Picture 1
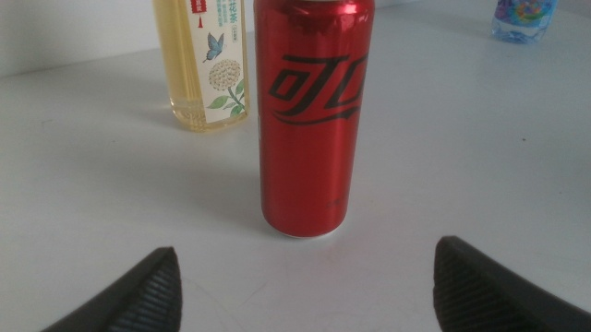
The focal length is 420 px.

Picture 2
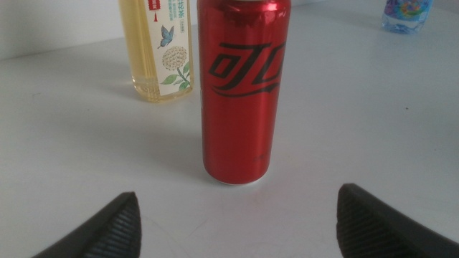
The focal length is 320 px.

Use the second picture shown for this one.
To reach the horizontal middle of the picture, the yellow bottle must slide right.
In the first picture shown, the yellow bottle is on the left.
